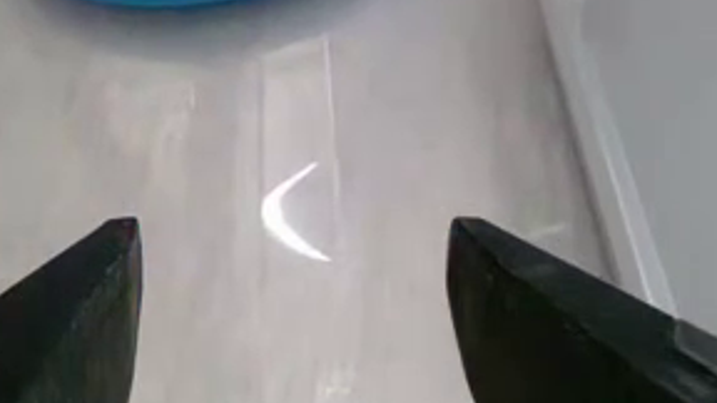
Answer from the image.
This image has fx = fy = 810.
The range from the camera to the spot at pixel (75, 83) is 397 millimeters.
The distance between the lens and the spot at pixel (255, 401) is 291 millimeters.
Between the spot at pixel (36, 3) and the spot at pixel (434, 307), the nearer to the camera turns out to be the spot at pixel (434, 307).
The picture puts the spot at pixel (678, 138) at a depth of 352 millimeters.
